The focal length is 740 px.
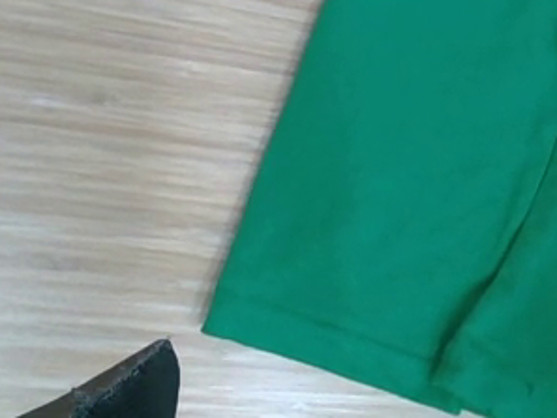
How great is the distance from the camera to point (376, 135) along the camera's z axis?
1.062ft

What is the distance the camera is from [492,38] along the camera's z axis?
0.327 metres

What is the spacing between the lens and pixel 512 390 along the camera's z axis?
33.5 centimetres

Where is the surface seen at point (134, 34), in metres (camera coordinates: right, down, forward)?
(-0.057, -0.070, 0.317)

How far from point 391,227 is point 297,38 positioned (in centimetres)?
9.0

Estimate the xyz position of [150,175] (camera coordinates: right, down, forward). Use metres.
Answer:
(-0.052, -0.013, 0.320)

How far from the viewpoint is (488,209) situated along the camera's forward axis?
0.330 metres

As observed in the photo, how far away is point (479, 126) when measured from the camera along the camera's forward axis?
0.328 metres

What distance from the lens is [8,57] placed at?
0.313 meters

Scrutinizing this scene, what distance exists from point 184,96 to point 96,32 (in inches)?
1.63

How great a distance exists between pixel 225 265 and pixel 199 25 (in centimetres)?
10.0

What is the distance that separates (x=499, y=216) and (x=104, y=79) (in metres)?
0.180

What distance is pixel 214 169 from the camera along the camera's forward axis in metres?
0.322

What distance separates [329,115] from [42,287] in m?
0.138

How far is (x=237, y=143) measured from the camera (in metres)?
0.322

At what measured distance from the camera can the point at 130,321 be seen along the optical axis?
320mm

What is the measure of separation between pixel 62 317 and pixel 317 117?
13.5 centimetres

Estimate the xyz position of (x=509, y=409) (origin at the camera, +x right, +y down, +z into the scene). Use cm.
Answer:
(11.0, 9.6, 33.4)
